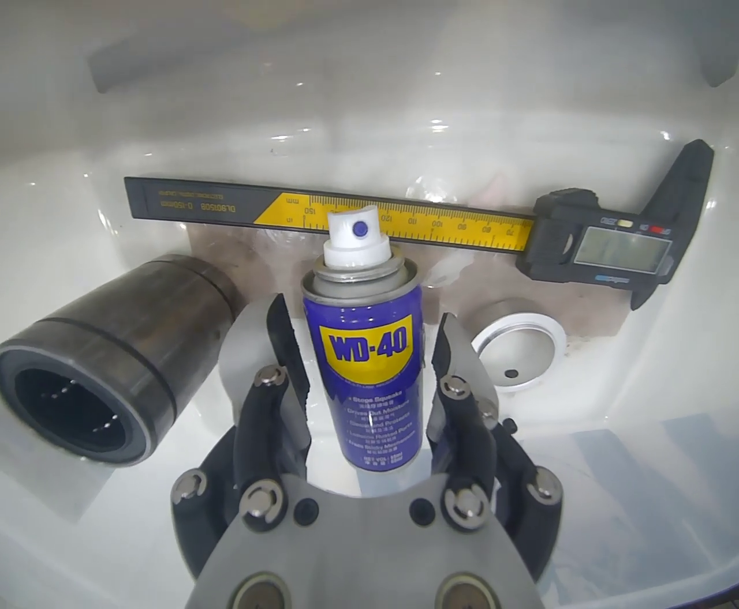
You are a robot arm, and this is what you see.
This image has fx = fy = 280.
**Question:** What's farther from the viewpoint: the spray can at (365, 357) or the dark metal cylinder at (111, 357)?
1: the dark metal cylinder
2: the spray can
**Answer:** 2

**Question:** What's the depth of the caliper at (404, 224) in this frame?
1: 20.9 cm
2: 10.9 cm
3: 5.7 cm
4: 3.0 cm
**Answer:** 2

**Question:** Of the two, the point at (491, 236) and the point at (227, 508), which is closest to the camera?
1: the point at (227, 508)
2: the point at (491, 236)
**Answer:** 1

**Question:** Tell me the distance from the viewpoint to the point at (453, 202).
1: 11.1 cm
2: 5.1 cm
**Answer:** 1

